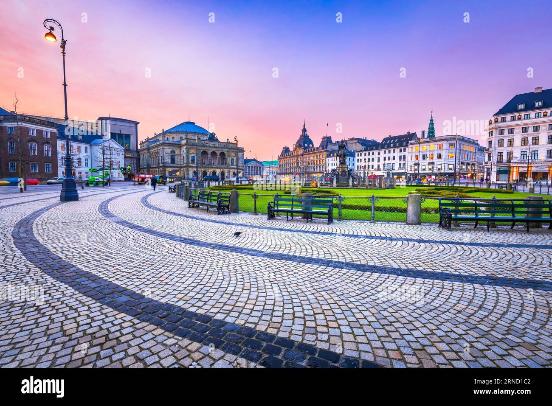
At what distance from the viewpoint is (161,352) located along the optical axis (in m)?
2.79

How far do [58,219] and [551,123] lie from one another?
80199 millimetres

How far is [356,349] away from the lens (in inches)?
113

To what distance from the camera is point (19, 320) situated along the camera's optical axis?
3.40 meters

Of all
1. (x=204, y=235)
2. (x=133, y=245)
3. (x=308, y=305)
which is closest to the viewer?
(x=308, y=305)

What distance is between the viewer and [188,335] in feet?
10.2

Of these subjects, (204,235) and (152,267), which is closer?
(152,267)

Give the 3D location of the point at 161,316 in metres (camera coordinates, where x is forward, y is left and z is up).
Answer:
(3.53, 1.57, -1.56)

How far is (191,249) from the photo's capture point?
6.86 meters

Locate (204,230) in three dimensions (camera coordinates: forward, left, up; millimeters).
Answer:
(9336, 2608, -985)

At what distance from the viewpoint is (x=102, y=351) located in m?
2.80

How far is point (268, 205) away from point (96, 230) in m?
6.62

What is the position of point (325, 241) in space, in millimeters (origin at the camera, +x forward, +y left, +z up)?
(7703, -1479, -1155)

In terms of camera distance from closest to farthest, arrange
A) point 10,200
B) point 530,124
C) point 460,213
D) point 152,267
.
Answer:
1. point 152,267
2. point 460,213
3. point 10,200
4. point 530,124

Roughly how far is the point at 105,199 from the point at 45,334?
66.3ft

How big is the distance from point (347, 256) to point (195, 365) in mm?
4401

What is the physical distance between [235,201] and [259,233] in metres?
5.06

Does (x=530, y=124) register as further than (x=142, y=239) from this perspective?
Yes

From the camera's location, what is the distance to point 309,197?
11.4 meters

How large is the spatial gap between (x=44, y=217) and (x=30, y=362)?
11960mm

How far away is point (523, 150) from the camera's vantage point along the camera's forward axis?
57219 millimetres

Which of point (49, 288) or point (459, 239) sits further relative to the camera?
point (459, 239)

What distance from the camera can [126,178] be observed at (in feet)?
234
